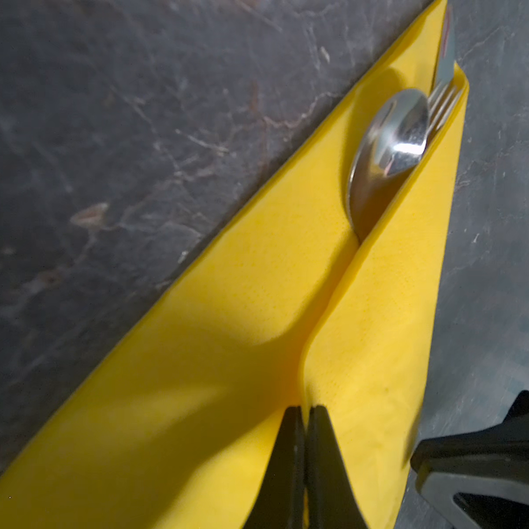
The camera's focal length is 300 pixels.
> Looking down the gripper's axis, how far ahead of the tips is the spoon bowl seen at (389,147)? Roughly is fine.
4 centimetres
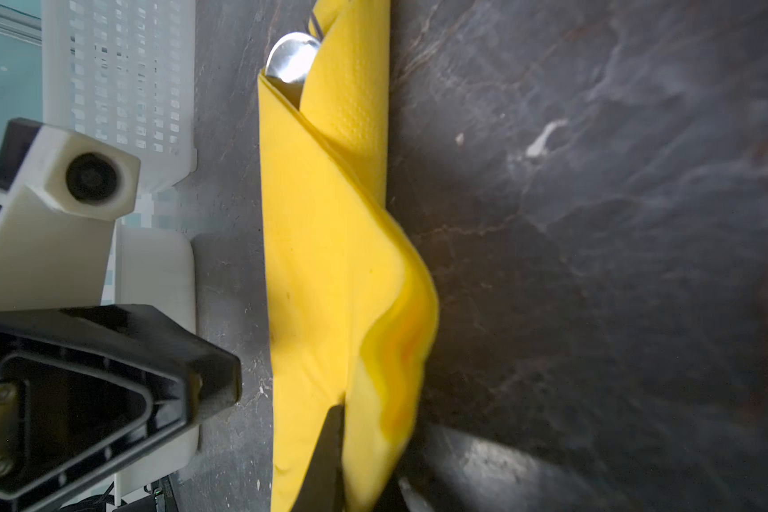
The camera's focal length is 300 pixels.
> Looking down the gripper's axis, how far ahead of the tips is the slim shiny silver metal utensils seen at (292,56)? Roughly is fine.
8 centimetres
